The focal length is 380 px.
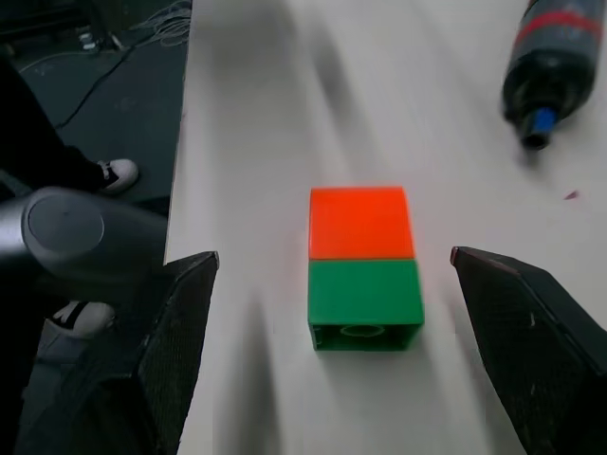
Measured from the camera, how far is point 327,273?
103 millimetres

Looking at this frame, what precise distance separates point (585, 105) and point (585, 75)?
31mm

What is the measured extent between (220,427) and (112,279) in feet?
0.821

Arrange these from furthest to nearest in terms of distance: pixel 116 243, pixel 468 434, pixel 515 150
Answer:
pixel 116 243
pixel 515 150
pixel 468 434

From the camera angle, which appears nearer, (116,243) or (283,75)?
(283,75)

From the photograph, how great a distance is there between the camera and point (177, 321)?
0.072 m

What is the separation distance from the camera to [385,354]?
12.1 centimetres

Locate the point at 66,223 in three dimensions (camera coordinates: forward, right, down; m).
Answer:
(0.298, -0.186, -0.006)

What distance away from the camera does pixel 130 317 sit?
2.58 inches

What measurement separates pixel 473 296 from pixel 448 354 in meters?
0.035

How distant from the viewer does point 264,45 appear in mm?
210

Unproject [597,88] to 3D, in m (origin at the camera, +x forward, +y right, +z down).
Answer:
(0.172, 0.140, -0.066)

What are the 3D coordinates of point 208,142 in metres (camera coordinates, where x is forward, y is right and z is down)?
(0.177, -0.043, -0.042)

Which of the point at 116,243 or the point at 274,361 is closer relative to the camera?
the point at 274,361

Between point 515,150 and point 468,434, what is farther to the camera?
point 515,150

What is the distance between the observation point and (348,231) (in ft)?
0.359

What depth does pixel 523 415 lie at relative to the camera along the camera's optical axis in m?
0.071

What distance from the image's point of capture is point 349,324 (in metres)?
0.097

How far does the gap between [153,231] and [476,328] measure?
1.019 feet

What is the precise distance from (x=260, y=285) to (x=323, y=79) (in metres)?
0.116

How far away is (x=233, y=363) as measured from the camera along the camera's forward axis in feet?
0.405

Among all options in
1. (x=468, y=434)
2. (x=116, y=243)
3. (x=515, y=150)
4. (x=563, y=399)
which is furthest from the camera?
(x=116, y=243)

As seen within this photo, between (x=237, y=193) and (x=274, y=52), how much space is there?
96 mm
